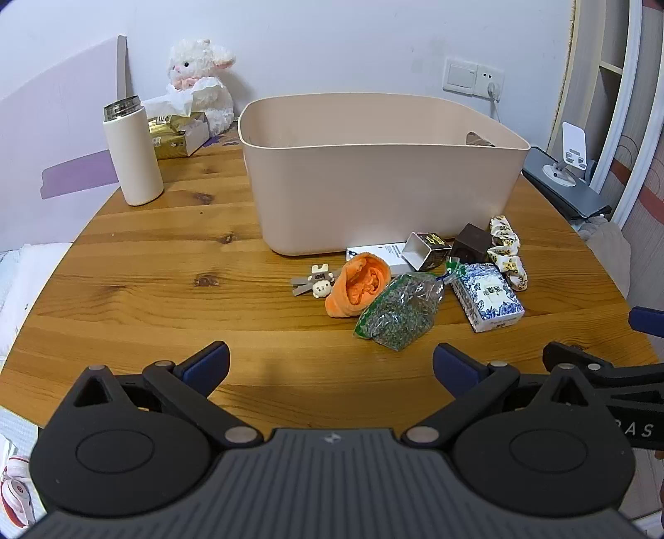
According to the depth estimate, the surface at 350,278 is 237 millimetres from the camera.
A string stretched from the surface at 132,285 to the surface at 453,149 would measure 326 millimetres.
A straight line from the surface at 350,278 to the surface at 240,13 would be 666 millimetres long.
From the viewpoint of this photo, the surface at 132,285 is 267 millimetres away.
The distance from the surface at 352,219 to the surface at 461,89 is 634 millimetres.
